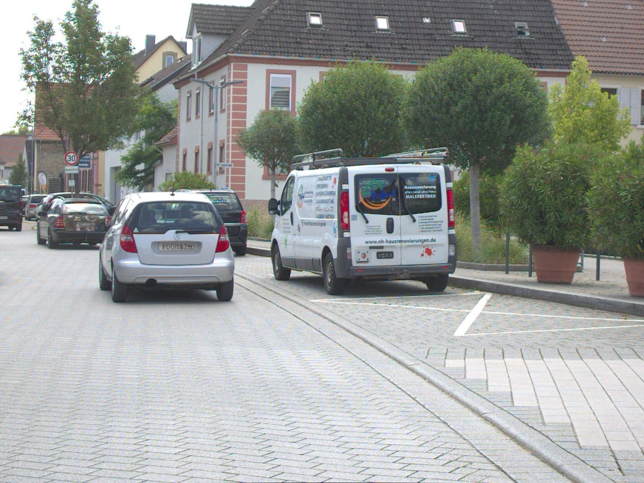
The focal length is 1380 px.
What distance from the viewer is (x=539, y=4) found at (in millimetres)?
61133

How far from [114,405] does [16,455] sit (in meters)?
2.16

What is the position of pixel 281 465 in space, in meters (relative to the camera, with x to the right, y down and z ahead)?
(-0.25, 1.34, 8.35)

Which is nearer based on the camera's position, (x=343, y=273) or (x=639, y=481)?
(x=639, y=481)

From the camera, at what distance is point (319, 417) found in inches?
397

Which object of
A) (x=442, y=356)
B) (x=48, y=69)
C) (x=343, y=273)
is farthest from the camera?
(x=48, y=69)

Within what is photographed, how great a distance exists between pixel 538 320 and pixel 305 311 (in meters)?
3.47

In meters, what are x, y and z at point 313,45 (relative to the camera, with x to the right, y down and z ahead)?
(-0.35, -8.10, 57.42)

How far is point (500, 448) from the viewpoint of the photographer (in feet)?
28.8

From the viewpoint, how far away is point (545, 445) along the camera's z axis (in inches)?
342

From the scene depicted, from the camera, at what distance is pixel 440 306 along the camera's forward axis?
19.4m

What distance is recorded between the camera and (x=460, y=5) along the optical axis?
60.4 meters

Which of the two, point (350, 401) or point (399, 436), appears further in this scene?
point (350, 401)

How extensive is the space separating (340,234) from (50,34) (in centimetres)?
3983

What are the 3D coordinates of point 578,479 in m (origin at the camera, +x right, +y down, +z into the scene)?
(1.43, 1.32, 7.67)

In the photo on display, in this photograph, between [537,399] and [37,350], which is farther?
[37,350]

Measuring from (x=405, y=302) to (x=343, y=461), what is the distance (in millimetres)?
11635

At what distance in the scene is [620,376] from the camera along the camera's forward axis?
1203 centimetres

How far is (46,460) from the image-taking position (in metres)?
8.47

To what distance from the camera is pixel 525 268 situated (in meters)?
25.9

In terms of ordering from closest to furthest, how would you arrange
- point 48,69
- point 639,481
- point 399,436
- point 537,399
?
point 639,481 → point 399,436 → point 537,399 → point 48,69

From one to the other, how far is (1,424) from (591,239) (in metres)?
12.8

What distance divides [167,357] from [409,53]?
4546cm
